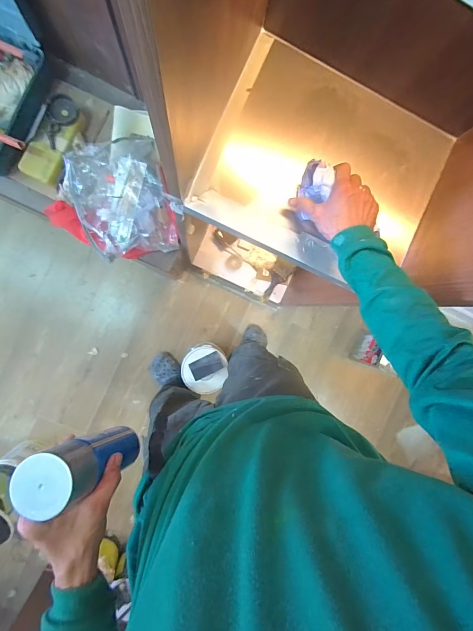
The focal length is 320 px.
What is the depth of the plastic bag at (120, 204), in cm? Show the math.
Edges: (95, 144), (123, 256)
True size ≈ 31.8 cm
Size in pixels = √((123 - 95)² + (256 - 144)²) = 115 px
Distance from the camera = focal length × true size / size in pixels = 320 × 31.8 / 115 = 88.5 cm
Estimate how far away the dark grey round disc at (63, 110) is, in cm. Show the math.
Edges: (46, 110), (80, 110)
True size ≈ 9.1 cm
Size in pixels = 80 - 46 = 34 px
Distance from the camera = focal length × true size / size in pixels = 320 × 9.1 / 34 = 85.6 cm
